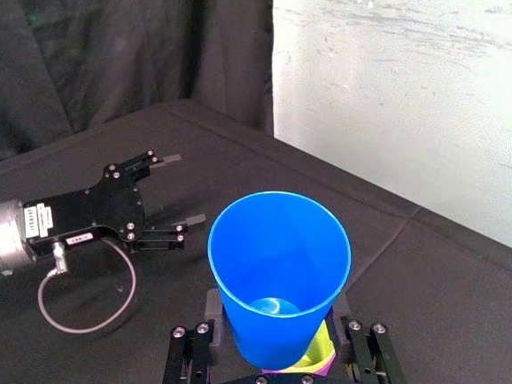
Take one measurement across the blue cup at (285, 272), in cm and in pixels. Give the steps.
Actual size ≈ 7.3 cm
Edge pixels: (259, 192), (309, 344)
Apparent size = √((309 - 259)² + (344 - 192)²) = 160 px
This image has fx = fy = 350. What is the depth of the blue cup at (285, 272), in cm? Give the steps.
Depth = focal length × actual size / apparent size = 350 × 7.3 / 160 = 16.0 cm
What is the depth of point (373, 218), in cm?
46.4
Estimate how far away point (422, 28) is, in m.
0.623
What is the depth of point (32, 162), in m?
0.617
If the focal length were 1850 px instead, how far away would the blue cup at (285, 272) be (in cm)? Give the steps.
Depth = focal length × actual size / apparent size = 1850 × 7.3 / 160 = 84.4 cm
